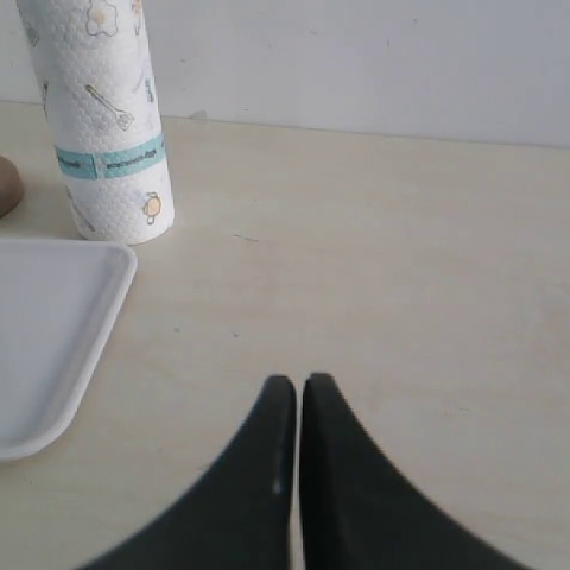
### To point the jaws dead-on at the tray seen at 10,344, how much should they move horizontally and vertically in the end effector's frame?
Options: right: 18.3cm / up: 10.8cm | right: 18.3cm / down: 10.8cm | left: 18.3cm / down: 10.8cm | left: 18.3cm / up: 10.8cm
left: 18.3cm / down: 10.8cm

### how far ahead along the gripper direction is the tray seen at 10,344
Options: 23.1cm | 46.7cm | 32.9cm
23.1cm

